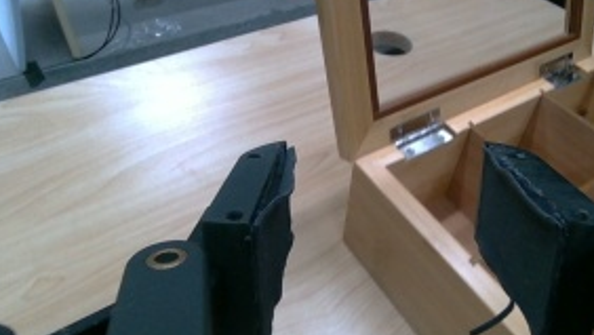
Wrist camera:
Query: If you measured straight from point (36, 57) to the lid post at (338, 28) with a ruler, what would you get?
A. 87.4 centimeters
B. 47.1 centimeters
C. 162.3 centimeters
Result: C.
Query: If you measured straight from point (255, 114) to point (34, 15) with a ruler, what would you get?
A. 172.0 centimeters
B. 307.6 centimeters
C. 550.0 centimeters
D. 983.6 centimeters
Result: A.
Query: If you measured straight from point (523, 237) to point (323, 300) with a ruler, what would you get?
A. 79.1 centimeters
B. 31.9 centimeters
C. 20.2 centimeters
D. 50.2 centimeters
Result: C.
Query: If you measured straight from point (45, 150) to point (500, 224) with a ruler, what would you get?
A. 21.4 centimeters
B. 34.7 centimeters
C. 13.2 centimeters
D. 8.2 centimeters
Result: B.
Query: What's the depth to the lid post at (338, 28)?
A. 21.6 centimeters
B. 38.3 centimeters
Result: A.
